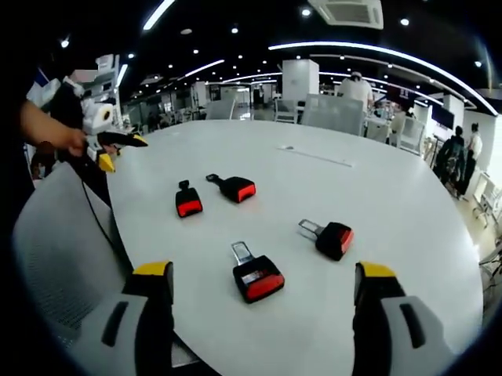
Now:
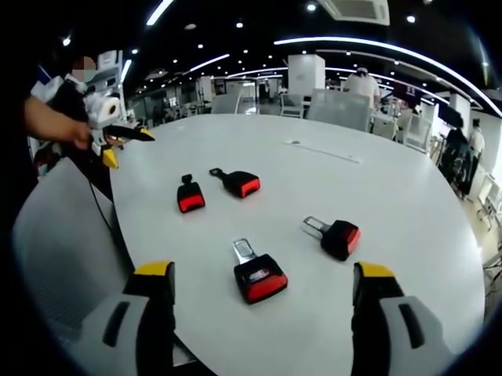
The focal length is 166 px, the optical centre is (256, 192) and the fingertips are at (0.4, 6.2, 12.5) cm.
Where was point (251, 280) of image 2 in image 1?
[250, 280]
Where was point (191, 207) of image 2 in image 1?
[189, 212]
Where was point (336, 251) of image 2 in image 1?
[331, 251]
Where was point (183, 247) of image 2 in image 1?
[183, 250]
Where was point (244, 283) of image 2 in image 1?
[243, 283]
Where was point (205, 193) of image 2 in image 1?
[203, 199]
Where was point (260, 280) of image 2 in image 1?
[258, 280]
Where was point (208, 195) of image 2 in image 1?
[205, 200]
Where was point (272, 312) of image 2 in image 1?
[270, 311]
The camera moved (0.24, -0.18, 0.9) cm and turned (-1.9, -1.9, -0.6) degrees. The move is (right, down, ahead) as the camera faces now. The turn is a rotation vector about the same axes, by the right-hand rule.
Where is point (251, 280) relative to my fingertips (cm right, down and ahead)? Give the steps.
Same point in image 1: (250, 280)
Lens distortion: small
Without the rotation = (250, 280) rotated by (1.9, 1.9, 0.6) degrees = (255, 273)
Disparity in y = 273 − 280 = -7 px, too small to triangulate
Estimated depth ≈ 15.3 cm
Right of the camera ≈ -0.5 cm
Down from the camera ≈ 9.0 cm
From the fingertips = (right, down, depth) − fingertips = (-0.5, 9.0, 15.3) − (0.4, 6.2, 12.5) = (-0.9, 2.8, 2.8) cm
Between the fingers? no
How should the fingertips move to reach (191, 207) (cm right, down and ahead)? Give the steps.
Same point in image 1: (189, 212)
Lens distortion: small
Without the rotation = (189, 212) rotated by (1.9, 1.9, 0.6) degrees = (195, 206)
Disparity in x = 195 − 191 = 4 px, too small to triangulate
Estimated depth ≈ 28.6 cm
Right of the camera ≈ -11.8 cm
Down from the camera ≈ 2.8 cm
From the fingertips = (right, down, depth) − fingertips = (-11.8, 2.8, 28.6) − (0.4, 6.2, 12.5) = (-12.2, -3.4, 16.1) cm
Between the fingers? no
